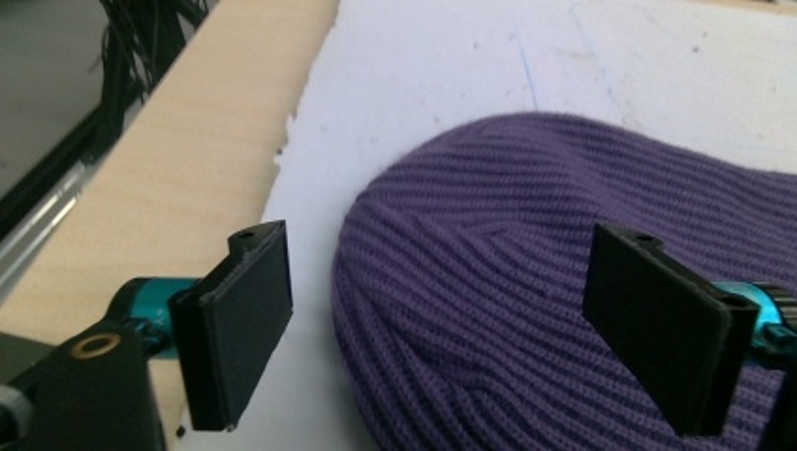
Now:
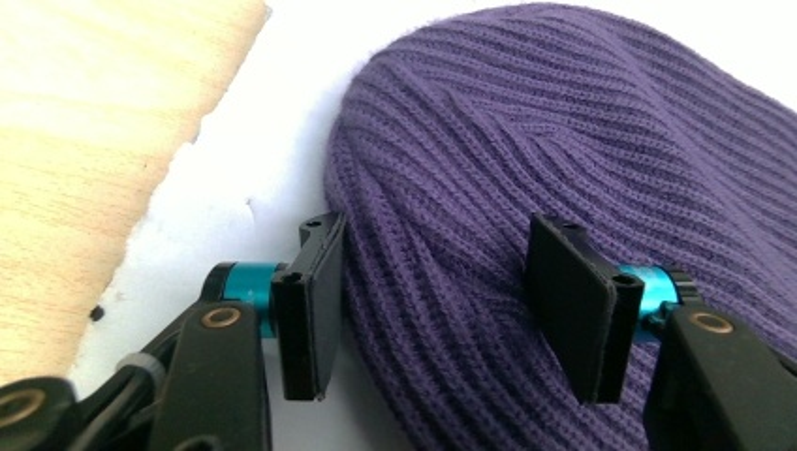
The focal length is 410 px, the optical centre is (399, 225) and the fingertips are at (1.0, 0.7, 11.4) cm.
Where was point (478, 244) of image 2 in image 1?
[451, 337]
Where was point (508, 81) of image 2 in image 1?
[464, 196]
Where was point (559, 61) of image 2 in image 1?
[502, 170]
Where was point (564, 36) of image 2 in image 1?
[503, 149]
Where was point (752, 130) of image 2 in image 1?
[685, 185]
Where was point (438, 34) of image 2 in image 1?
[404, 170]
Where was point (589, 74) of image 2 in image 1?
[529, 175]
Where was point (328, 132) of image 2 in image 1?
[331, 264]
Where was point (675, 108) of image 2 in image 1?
[613, 180]
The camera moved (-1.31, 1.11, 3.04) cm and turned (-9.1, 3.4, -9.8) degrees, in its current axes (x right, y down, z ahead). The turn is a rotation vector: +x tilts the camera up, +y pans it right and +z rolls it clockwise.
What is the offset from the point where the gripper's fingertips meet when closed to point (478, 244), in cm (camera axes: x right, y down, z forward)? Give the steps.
In image 1: (451, 337)
Lens distortion: small
With the camera's turn undone = (451, 337) rotated by (9.1, -3.4, 9.8) degrees = (412, 274)
Shift in x = 412 - 478 = -66 px
Pixels from centre = 412 - 399 = 13 px
Depth = (focal length * move right - pixels from centre * move ahead) / shift = (410 * (-1.31) - 13 * 3.04) / (-66) = (-537.1 - 39.52) / (-66) = -576.62 / (-66) = 8.7 cm
Right of the camera = (x - centre x) * depth / focal length = (478 - 399) * 8.7 / 410 = 1.7 cm
Down from the camera = (y - centre y) * depth / focal length = (244 - 225) * 8.7 / 410 = 0.4 cm
Offset = (right, down, depth) - fingertips = (1.7, 0.4, 8.7) - (1.0, 0.7, 11.4) = (0.7, -0.3, -2.7) cm
If I closed now, would that point be between the fingertips? maybe
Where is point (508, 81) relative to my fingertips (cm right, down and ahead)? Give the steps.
In image 1: (464, 196)
Lens distortion: small
With the camera's turn undone = (464, 196) rotated by (9.1, -3.4, 9.8) degrees = (450, 140)
Shift in y = 140 - 81 = 59 px
Pixels from centre = 140 - 225 = -85 px
Depth = (focal length * move down - pixels from centre * move ahead) / shift = (410 * 1.11 - (-85) * 3.04) / 59 = (455.1 - (-258.4)) / 59 = 713.5 / 59 = 12.1 cm
Right of the camera = (x - centre x) * depth / focal length = (508 - 399) * 12.1 / 410 = 3.2 cm
Down from the camera = (y - centre y) * depth / focal length = (81 - 225) * 12.1 / 410 = -4.2 cm
Offset = (right, down, depth) - fingertips = (3.2, -4.2, 12.1) - (1.0, 0.7, 11.4) = (2.2, -4.9, 0.7) cm
If I closed now, would that point be between the fingertips? no
